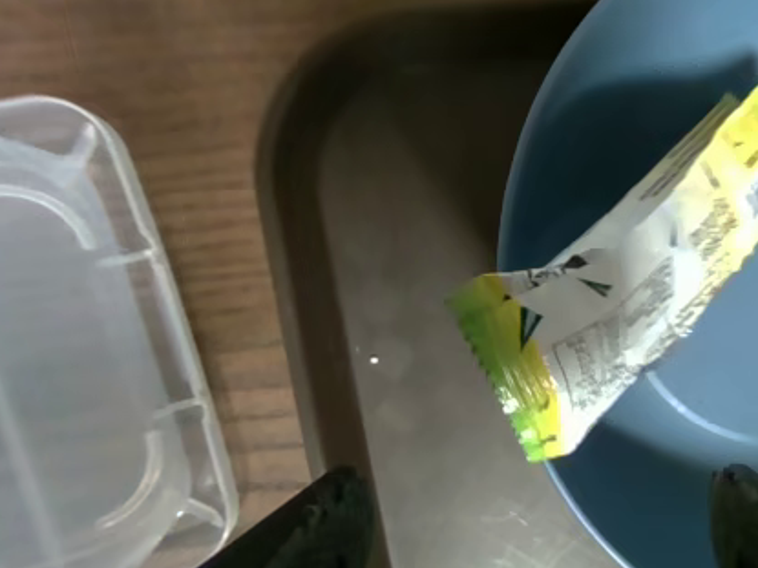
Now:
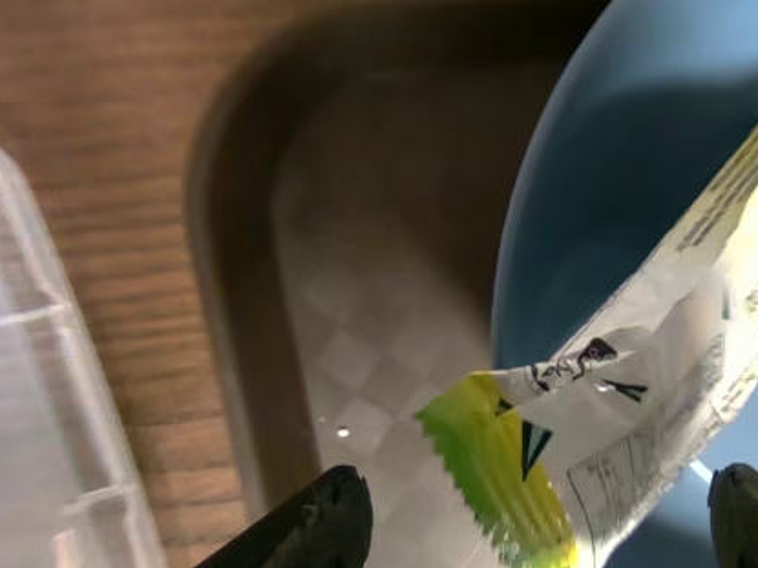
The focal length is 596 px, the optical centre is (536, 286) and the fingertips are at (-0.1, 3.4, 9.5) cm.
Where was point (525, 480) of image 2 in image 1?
[522, 351]
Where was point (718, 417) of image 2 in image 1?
[673, 331]
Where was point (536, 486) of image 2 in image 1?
[530, 356]
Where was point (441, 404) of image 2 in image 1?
[461, 294]
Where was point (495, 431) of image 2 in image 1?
[501, 313]
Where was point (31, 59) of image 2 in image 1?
[132, 55]
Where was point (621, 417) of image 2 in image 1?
[592, 307]
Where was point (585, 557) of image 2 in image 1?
[567, 425]
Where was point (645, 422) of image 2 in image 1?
[610, 314]
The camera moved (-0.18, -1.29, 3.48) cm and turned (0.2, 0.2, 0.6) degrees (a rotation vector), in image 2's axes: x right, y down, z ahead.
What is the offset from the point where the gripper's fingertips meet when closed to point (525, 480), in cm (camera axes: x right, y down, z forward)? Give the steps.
Match in image 1: (522, 351)
Lens distortion: small
Corrected for the turn = (522, 351) rotated by (-0.2, -0.2, -0.6) degrees = (521, 353)
Shift in y = 353 − 480 = -127 px
Pixels from centre = 353 − 286 = 67 px
Depth = (focal length × move down − pixels from centre × move ahead) ÷ shift = (596 × (-1.29) − 67 × 3.48) ÷ (-127) = (-768.84 − 233.16) ÷ (-127) = -1002 ÷ (-127) = 7.9 cm
Right of the camera = (x − centre x) × depth ÷ focal length = (525 − 536) × 7.9 ÷ 596 = -0.1 cm
Down from the camera = (y − centre y) × depth ÷ focal length = (480 − 286) × 7.9 ÷ 596 = 2.6 cm
From the fingertips = (right, down, depth) − fingertips = (-0.1, 2.6, 7.9) − (-0.1, 3.4, 9.5) = (0.0, -0.8, -1.6) cm
Between the fingers? maybe
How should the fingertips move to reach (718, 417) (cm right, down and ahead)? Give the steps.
Match in image 1: (673, 331)
Lens distortion: small
Corrected for the turn = (673, 331) rotated by (-0.2, -0.2, -0.6) degrees = (671, 332)
Shift in y = 332 − 417 = -85 px
Pixels from centre = 332 − 286 = 46 px
Depth = (focal length × move down − pixels from centre × move ahead) ÷ shift = (596 × (-1.29) − 46 × 3.48) ÷ (-85) = (-768.84 − 160.08) ÷ (-85) = -928.92 ÷ (-85) = 10.9 cm
Right of the camera = (x − centre x) × depth ÷ focal length = (718 − 536) × 10.9 ÷ 596 = 3.3 cm
Down from the camera = (y − centre y) × depth ÷ focal length = (417 − 286) × 10.9 ÷ 596 = 2.4 cm
From the fingertips = (right, down, depth) − fingertips = (3.3, 2.4, 10.9) − (-0.1, 3.4, 9.5) = (3.4, -1.0, 1.4) cm
Between the fingers? no
